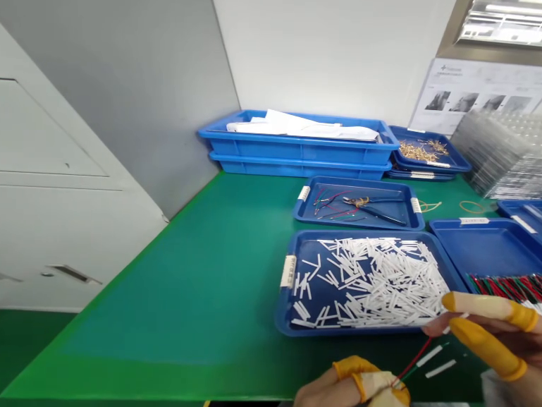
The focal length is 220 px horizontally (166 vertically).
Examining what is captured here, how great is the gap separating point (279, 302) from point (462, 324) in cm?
17.4

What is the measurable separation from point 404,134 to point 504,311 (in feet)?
1.802

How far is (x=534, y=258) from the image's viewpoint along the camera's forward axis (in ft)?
0.788

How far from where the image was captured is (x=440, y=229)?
0.992 feet

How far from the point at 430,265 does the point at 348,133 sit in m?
0.421

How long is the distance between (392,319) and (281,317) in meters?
0.119

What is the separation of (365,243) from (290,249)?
11.2 cm

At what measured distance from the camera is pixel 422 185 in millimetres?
448

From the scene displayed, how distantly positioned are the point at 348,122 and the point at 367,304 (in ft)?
1.838

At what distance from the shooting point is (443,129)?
1.611 feet

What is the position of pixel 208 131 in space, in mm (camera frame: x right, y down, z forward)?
(-103, -171, 446)

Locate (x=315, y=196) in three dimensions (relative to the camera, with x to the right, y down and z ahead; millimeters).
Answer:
(87, -20, 439)

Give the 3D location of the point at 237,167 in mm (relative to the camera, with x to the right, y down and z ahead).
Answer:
(-63, -101, 506)

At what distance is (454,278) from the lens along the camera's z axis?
0.229 metres

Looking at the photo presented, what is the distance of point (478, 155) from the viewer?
388 mm

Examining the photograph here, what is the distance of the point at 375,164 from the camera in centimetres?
40.6

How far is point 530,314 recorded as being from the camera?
0.097m

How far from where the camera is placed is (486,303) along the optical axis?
11.2 cm
